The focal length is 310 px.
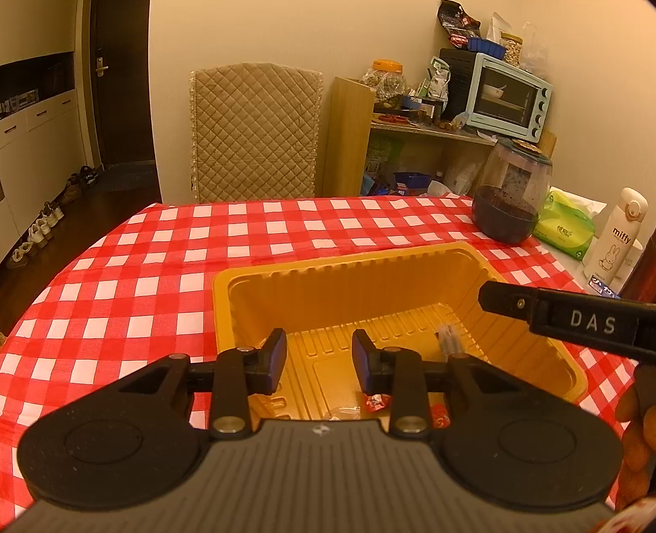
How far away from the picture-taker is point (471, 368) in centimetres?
8.5

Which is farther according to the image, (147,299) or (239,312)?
(147,299)

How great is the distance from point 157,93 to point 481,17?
57.62 inches

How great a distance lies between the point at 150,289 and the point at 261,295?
0.148 metres

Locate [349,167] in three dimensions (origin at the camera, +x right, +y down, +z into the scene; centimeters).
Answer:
(7.4, -33.9, 102.5)

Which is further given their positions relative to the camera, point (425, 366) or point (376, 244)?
point (376, 244)

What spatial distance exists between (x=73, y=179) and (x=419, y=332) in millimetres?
2843

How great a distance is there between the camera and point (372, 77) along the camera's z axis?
0.976 m

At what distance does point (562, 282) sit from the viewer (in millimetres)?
395

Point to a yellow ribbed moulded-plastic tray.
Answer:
(286, 288)

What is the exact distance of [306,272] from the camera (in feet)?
0.888

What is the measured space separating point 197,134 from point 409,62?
0.908 meters

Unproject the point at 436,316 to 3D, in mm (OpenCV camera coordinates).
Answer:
(120, 56, 326)

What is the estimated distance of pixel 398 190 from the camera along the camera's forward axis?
44.80 inches

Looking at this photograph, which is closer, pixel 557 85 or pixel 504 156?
pixel 504 156

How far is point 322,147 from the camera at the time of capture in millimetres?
1231

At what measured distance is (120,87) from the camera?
6.433 feet

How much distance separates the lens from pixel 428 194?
1.172 m
